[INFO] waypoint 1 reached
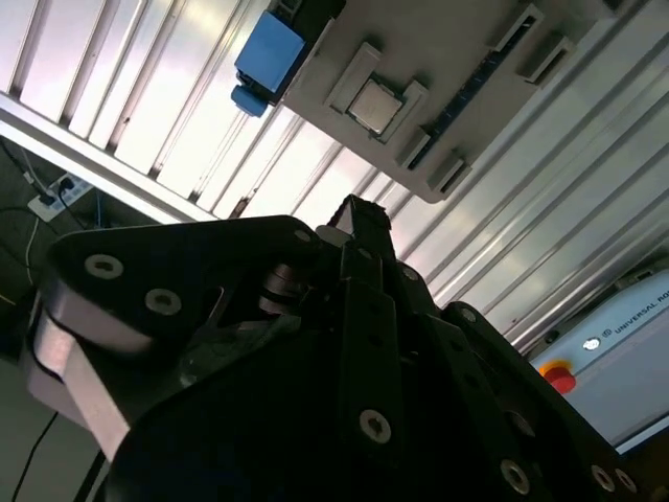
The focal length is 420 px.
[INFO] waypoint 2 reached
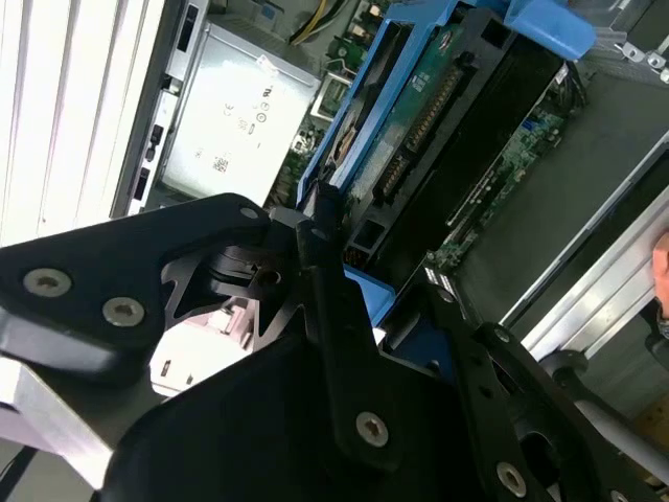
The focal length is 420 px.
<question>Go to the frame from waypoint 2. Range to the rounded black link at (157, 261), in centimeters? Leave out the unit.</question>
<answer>8.3</answer>
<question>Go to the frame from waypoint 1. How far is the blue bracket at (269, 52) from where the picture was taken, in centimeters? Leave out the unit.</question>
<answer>17.7</answer>
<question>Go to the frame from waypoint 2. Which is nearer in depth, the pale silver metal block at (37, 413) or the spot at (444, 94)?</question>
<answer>pale silver metal block at (37, 413)</answer>
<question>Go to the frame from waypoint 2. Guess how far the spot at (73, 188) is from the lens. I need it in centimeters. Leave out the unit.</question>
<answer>47.8</answer>
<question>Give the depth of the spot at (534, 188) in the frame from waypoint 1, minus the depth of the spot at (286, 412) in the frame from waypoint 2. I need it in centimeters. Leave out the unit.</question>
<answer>31.1</answer>
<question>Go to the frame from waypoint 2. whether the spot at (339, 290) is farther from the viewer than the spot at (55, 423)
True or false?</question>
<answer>true</answer>
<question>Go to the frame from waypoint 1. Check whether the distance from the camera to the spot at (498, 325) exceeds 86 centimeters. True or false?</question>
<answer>false</answer>
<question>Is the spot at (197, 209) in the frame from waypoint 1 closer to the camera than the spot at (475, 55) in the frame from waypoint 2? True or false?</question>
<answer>false</answer>
